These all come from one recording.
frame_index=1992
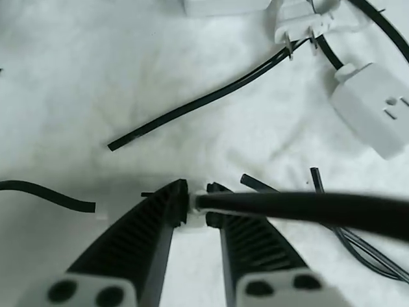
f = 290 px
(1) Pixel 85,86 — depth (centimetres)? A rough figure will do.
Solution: 14 cm.
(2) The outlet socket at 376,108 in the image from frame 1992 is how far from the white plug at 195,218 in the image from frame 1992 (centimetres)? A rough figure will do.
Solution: 11 cm.
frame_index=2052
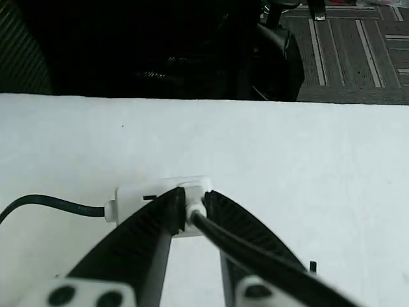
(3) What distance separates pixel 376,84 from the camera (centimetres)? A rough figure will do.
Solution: 111 cm.
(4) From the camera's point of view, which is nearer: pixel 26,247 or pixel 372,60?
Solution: Pixel 26,247.
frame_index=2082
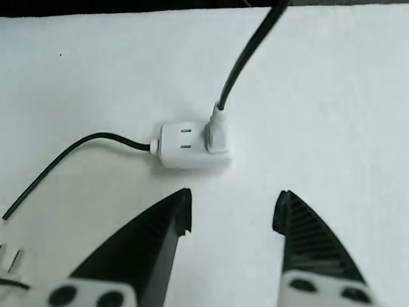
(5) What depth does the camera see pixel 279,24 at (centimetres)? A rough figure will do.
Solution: 23 cm.
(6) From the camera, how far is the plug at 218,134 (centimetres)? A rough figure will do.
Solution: 18 cm.
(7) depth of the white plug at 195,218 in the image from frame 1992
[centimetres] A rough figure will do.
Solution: 13 cm.
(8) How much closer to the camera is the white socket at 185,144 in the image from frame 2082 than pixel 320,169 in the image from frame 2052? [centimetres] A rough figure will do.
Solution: 8 cm.
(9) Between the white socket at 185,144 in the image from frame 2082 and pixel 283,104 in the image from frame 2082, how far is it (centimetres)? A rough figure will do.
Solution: 8 cm.
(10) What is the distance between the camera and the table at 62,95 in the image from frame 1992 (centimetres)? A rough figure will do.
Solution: 13 cm.
